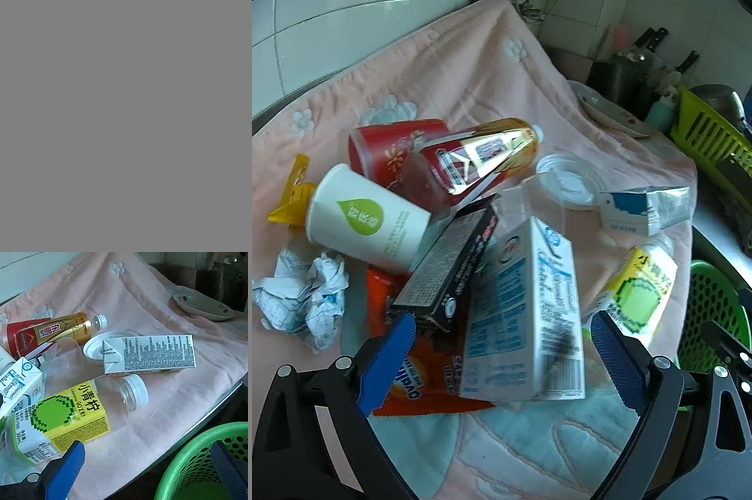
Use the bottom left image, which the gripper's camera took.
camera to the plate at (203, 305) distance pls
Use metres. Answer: Looks like 0.460 metres.
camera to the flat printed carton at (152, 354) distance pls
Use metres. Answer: Looks like 0.191 metres.
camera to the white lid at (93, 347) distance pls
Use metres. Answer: Looks like 0.293 metres.
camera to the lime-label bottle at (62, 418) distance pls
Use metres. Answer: Looks like 0.148 metres.
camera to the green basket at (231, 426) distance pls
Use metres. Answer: Looks like 0.237 metres.
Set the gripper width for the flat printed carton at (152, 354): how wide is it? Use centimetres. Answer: That'd be about 4.2 centimetres.
